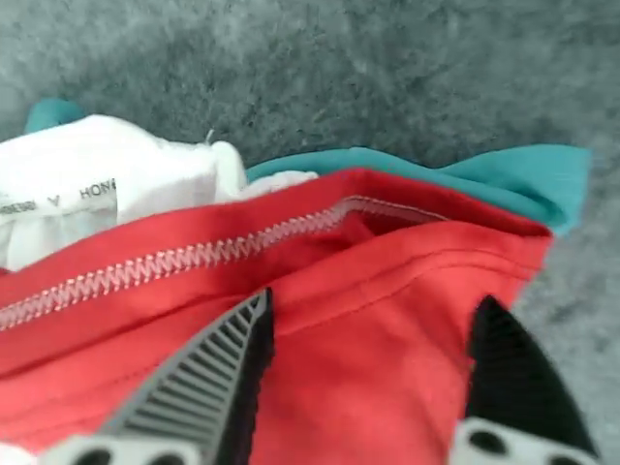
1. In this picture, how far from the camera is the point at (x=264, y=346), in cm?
11.1 cm.
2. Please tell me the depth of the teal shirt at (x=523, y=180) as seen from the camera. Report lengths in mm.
148 mm.
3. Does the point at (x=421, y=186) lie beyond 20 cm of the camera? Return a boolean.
False
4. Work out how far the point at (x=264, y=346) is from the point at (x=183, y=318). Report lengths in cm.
2.3 cm.
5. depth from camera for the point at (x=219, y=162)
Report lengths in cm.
11.4 cm.
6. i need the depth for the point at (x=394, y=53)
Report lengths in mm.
155 mm.
